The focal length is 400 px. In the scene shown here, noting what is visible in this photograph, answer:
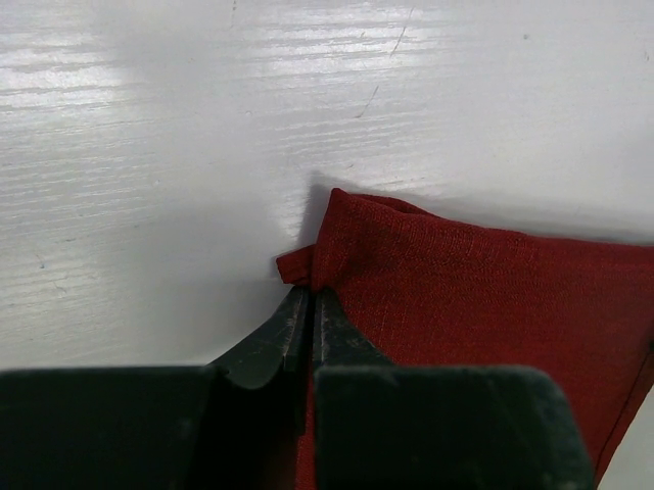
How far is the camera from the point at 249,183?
12.9 centimetres

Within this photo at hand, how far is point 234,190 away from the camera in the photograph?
0.420ft

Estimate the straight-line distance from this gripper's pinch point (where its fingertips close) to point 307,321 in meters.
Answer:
0.037

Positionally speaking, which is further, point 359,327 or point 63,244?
point 359,327

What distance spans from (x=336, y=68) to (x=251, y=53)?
2.6cm

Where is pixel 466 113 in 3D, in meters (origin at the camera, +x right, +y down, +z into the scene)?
(0.049, -0.049, 0.143)

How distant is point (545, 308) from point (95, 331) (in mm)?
185

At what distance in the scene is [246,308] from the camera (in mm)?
146

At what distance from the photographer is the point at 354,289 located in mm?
151

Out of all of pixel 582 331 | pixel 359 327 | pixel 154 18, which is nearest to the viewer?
pixel 154 18

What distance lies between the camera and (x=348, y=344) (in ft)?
0.293

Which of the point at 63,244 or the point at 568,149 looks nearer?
the point at 63,244

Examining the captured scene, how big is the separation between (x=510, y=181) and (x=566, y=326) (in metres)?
0.085

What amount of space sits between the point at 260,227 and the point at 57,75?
0.225ft

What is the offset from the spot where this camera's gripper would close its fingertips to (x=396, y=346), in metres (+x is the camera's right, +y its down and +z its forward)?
(0.034, 0.024, 0.017)

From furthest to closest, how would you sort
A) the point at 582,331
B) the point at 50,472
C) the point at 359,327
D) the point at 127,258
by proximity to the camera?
the point at 582,331
the point at 359,327
the point at 127,258
the point at 50,472

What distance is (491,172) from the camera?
15.6 cm

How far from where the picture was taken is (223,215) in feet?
0.427

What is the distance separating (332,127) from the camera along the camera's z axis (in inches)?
5.12

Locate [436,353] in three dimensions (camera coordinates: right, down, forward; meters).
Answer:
(0.047, 0.045, 0.175)

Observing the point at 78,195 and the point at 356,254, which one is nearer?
the point at 78,195

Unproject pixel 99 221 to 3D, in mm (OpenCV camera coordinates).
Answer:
(-69, -9, 119)

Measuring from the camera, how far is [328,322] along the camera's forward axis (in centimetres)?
10.4

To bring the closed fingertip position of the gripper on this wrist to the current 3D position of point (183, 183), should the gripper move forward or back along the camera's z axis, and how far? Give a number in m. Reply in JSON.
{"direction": "back", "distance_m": 0.027}

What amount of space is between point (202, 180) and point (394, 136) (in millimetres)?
66

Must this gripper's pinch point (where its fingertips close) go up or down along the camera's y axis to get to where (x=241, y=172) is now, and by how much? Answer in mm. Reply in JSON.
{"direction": "up", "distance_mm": 41}

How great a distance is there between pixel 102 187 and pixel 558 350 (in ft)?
0.695
